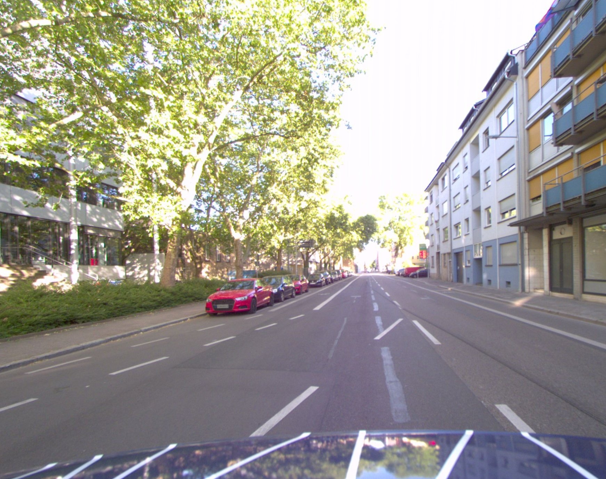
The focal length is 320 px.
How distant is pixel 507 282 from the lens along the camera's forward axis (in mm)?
17421

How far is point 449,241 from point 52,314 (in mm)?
30601

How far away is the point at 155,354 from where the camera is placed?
25.0 feet

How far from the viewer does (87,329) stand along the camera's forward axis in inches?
432

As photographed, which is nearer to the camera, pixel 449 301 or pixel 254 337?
pixel 254 337

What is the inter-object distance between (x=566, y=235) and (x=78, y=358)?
17.2 m

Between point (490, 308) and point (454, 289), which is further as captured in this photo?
point (454, 289)

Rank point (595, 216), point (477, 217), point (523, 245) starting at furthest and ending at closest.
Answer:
1. point (477, 217)
2. point (523, 245)
3. point (595, 216)

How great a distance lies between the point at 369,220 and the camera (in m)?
47.0

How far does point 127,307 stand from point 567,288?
17.9 m

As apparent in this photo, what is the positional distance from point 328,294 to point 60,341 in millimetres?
15403

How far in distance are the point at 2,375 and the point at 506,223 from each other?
21246mm

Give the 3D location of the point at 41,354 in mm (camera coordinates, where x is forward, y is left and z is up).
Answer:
(8057, 5611, -2608)

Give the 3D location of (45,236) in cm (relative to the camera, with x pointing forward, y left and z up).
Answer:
(3182, 2108, -2)

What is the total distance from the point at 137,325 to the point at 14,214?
673 inches

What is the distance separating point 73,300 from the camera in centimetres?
1234

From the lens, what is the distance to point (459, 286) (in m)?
24.1

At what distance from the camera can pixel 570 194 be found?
32.0 ft

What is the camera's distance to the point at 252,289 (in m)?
13.7

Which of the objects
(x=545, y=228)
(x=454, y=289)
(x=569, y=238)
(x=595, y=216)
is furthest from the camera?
(x=454, y=289)

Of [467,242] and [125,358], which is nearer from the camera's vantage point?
[125,358]

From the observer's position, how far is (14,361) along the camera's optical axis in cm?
759

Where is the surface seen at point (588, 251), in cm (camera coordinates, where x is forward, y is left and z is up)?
(1072, -1147, -39)
